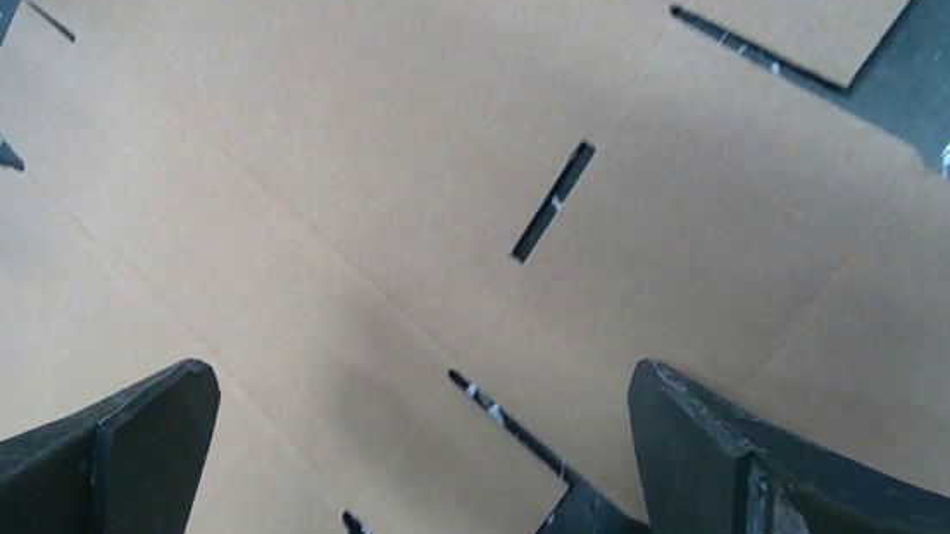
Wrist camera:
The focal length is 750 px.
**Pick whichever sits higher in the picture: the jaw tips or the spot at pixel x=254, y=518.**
The jaw tips

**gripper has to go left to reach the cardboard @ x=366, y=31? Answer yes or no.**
Yes

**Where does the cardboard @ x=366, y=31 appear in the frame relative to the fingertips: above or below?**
Above

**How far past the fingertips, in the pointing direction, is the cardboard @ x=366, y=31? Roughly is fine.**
9 cm

